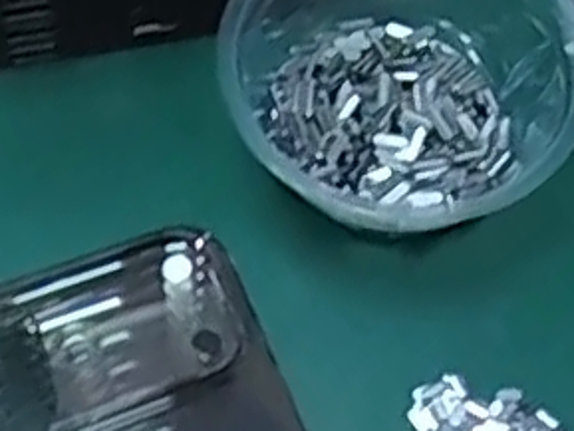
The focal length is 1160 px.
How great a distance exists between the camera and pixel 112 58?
41.2 centimetres

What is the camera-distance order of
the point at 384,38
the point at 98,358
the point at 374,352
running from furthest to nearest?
the point at 384,38 > the point at 374,352 > the point at 98,358

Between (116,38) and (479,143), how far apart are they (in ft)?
0.437

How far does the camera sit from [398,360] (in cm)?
35.4

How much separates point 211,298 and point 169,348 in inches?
0.62

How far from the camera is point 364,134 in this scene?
37.9cm

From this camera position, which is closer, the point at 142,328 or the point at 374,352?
the point at 142,328

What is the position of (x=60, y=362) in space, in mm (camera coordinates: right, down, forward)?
(-54, 35, 279)

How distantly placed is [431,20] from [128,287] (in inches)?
6.22

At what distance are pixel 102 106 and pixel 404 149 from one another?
0.106 metres

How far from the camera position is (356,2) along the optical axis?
1.306 feet

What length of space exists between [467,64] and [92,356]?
17.1 centimetres

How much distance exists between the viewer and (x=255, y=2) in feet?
1.188

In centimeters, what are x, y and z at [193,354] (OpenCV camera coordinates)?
(-2.2, 3.3, 27.8)

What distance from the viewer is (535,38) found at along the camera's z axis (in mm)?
368

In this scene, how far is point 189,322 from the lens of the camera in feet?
0.921

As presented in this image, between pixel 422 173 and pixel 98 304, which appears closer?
pixel 98 304

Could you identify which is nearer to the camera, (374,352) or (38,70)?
(374,352)

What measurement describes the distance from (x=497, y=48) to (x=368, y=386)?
11.9 centimetres

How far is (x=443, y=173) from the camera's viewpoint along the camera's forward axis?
369 mm

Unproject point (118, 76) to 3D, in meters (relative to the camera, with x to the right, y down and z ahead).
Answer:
(-0.059, -0.049, 0.407)

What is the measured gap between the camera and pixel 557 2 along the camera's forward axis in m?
0.359

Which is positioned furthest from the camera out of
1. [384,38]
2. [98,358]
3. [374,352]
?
[384,38]
